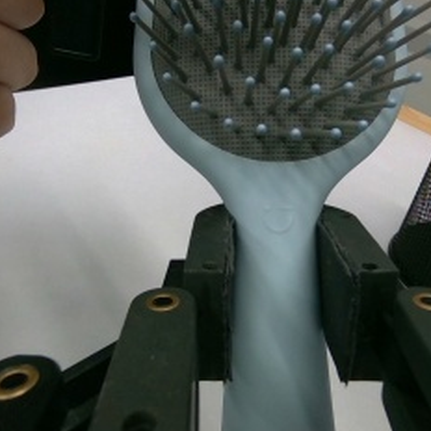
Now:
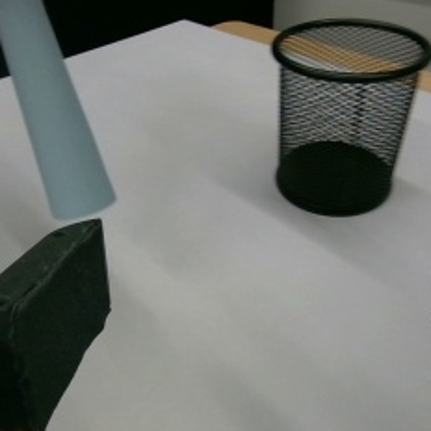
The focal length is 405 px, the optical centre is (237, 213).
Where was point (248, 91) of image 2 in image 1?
hidden
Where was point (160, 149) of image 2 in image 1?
hidden
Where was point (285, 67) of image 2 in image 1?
out of view
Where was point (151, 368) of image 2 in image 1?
out of view
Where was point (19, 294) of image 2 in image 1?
on the gripper
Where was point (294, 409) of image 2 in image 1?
out of view
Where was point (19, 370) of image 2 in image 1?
on the gripper
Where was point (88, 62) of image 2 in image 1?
hidden
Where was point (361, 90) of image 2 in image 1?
out of view
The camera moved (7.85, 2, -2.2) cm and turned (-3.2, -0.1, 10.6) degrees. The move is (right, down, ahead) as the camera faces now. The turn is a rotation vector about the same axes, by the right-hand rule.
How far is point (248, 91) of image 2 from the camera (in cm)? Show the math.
In image 1: hidden, so can't triangulate
Depth by eye ≈ 41.3 cm
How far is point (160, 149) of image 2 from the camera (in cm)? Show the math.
In image 1: hidden, so can't triangulate
Depth by eye ≈ 33.9 cm
